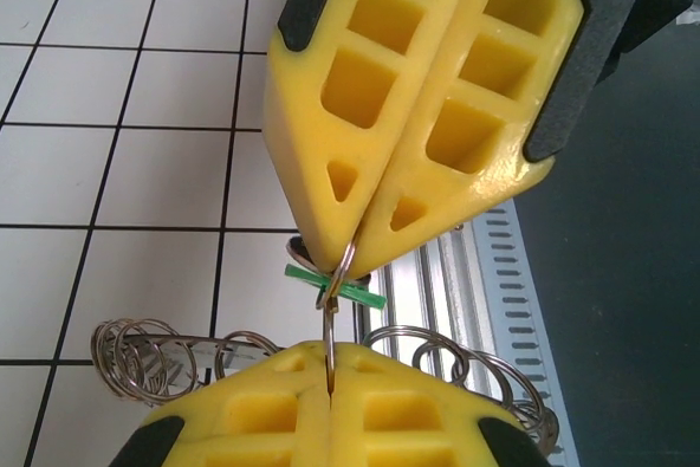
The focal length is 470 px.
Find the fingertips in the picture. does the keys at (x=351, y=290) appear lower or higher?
higher
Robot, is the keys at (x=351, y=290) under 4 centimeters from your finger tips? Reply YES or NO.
YES
